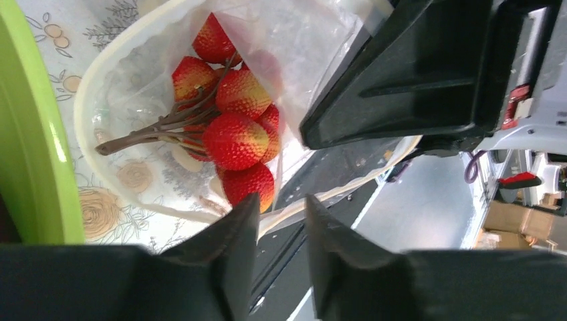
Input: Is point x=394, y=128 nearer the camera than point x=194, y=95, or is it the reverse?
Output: point x=394, y=128
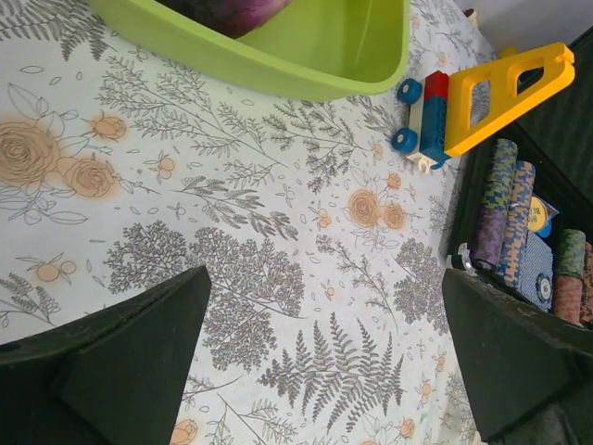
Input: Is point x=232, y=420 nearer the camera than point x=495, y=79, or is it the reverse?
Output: point x=232, y=420
